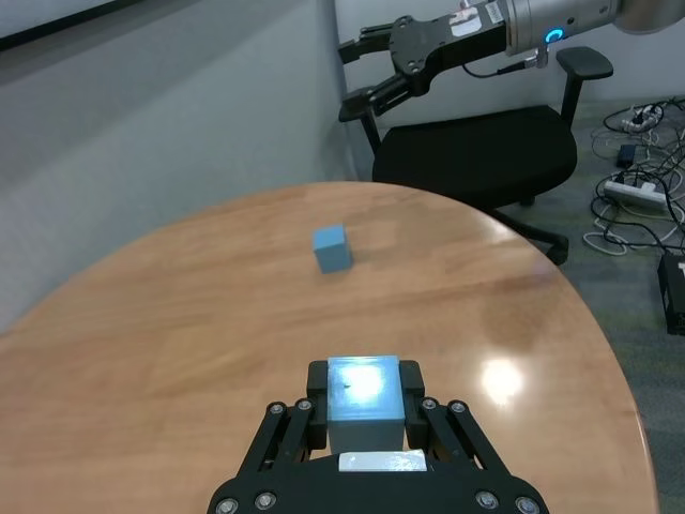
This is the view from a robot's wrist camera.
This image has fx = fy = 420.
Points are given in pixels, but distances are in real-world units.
| distance between pixel (463, 142) and pixel (545, 481) | 113.4cm. |
| depth reading for pixel (541, 403) | 25.0cm. |
| pixel (84, 122) depth from viewpoint | 56.1cm. |
| depth excess of pixel (42, 284) over pixel (545, 481) | 29.3cm. |
